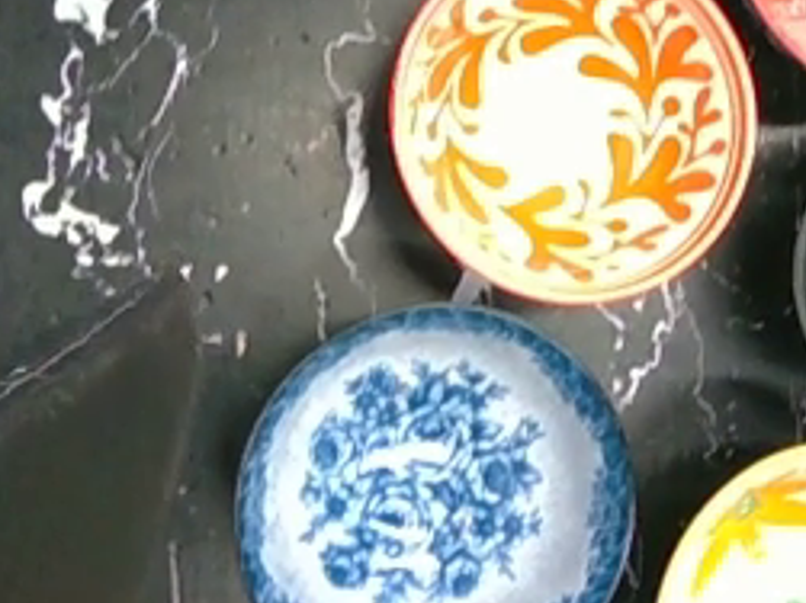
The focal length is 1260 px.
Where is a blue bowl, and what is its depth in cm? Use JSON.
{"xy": [438, 505], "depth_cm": 41.1}
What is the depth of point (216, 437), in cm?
40.5
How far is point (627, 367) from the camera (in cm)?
44.1
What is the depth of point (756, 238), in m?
0.46
